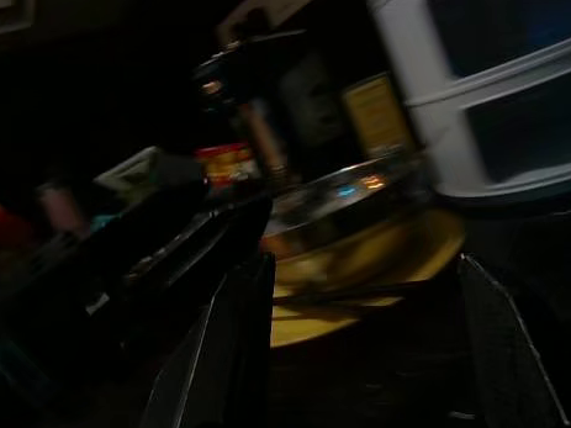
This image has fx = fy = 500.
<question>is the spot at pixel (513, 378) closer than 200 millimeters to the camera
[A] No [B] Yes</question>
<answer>B</answer>
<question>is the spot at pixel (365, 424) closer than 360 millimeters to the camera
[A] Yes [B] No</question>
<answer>A</answer>
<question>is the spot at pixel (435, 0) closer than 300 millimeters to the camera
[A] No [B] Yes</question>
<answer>A</answer>
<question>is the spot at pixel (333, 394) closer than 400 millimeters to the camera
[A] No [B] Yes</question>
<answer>B</answer>
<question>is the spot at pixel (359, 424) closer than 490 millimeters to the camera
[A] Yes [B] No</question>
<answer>A</answer>
